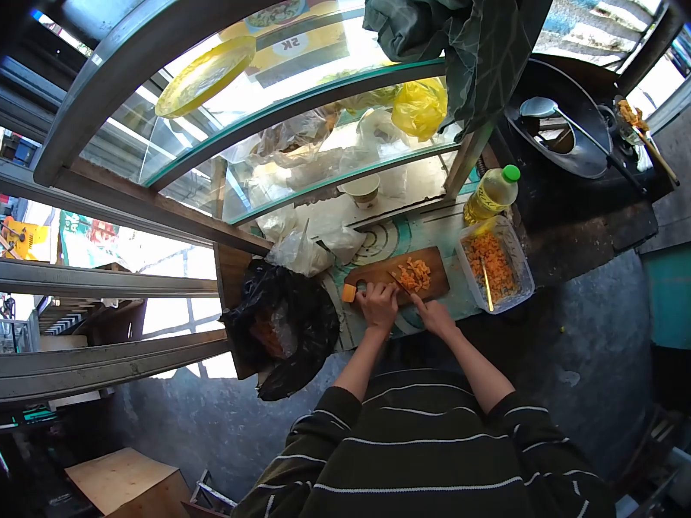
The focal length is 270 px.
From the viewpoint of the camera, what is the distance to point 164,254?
1.769m

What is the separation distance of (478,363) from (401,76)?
42.6 cm

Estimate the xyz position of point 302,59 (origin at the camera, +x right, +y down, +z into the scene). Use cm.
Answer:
(-8.6, -38.1, 39.5)

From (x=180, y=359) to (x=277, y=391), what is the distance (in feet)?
0.668

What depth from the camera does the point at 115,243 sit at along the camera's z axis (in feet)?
5.081

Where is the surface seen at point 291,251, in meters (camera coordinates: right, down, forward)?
(-0.089, -0.012, 0.434)

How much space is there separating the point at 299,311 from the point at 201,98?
0.418m

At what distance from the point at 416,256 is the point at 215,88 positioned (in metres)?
0.519

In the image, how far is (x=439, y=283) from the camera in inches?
22.79

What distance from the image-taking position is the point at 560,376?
3.528ft

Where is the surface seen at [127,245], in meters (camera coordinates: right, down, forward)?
(-1.842, -0.132, 1.675)

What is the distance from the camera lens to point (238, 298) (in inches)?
21.39

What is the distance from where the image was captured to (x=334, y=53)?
400 millimetres

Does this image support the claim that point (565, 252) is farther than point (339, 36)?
Yes

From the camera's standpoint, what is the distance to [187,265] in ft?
5.340

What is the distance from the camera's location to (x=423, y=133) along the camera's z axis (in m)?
0.400

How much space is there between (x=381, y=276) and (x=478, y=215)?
26.2 centimetres

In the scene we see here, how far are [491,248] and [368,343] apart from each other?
1.204 feet

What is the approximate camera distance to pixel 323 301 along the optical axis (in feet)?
2.020
